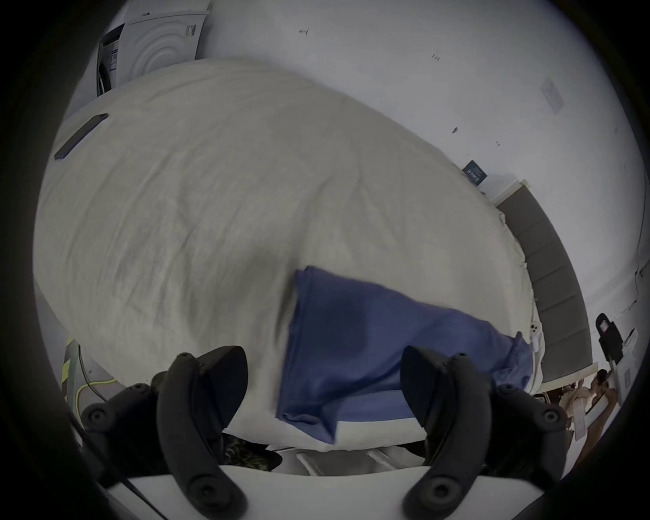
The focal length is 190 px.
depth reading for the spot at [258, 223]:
19.8 centimetres
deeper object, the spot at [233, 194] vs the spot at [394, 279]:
the spot at [394, 279]
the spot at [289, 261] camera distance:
19.3 centimetres
